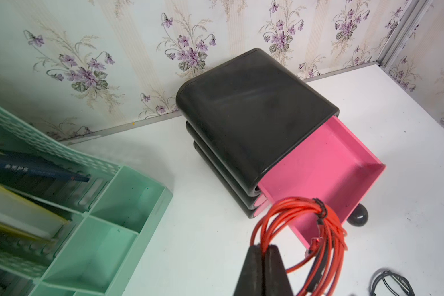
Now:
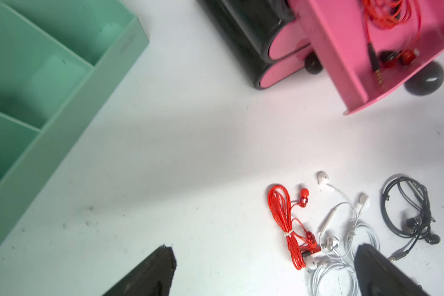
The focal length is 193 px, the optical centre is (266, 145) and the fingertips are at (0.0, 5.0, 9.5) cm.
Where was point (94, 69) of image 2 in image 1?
[139, 235]
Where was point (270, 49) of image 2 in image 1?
[252, 204]
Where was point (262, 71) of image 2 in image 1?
[251, 211]
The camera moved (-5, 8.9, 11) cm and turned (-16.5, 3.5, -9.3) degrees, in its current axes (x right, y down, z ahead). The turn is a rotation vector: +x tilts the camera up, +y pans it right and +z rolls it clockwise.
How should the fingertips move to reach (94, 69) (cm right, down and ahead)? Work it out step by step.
Match in image 1: (139, 235)
Lens distortion: small, but non-square pixels can throw off triangulation
Estimated depth ~ 21.5 cm
Right of the camera ~ -19.2 cm
Down from the camera ~ -7.9 cm
Offset = (right, down, depth) - fingertips = (-19.2, -7.9, 21.5) - (0.0, 5.0, 9.5) = (-19.2, -12.9, 12.0) cm
If I closed now, would that point be between the fingertips? no
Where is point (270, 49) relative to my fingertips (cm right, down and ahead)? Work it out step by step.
Match in image 1: (252, 204)
Lens distortion: small, but non-square pixels can throw off triangulation
Estimated depth ~ 20.6 cm
Right of the camera ~ 0.4 cm
Down from the camera ~ -9.6 cm
Offset = (right, down, depth) - fingertips = (0.4, -9.6, 20.6) - (0.0, 5.0, 9.5) = (0.4, -14.6, 11.1) cm
If I closed now, would that point be between the fingertips? no
